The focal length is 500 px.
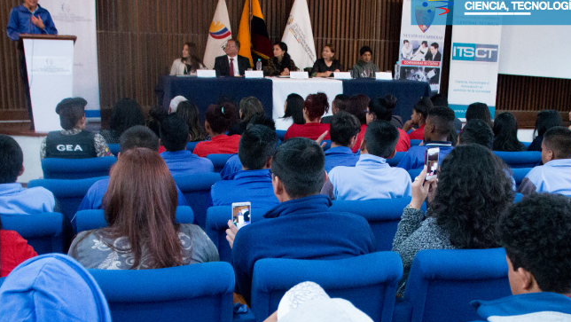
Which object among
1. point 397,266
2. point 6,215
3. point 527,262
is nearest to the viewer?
point 527,262

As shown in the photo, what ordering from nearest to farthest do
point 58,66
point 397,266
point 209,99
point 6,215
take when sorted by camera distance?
1. point 397,266
2. point 6,215
3. point 58,66
4. point 209,99

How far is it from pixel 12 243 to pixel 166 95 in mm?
5262

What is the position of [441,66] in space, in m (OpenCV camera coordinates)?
(2.92, -1.75, 9.20)

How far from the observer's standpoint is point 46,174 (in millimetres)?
2940

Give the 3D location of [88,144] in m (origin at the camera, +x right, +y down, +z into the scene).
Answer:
(-1.28, -0.11, 3.33)

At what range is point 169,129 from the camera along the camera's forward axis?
2893 millimetres

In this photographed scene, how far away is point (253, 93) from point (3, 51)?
12.8ft

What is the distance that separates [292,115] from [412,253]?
318cm

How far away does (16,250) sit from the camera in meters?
1.51

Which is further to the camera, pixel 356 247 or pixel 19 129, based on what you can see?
pixel 19 129

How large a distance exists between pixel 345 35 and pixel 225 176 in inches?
280

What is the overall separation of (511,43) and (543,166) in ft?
24.0

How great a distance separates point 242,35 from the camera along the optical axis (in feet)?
27.8

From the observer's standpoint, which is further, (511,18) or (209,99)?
(511,18)

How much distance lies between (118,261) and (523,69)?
30.3 ft

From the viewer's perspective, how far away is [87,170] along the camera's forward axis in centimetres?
291

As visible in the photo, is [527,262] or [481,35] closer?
[527,262]

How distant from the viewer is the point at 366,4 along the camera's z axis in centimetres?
904

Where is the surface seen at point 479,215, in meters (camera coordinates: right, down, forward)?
(0.64, 0.18, 1.63)

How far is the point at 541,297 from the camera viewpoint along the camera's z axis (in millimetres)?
985

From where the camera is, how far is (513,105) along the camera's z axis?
9774 millimetres

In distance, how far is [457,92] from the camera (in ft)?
28.9
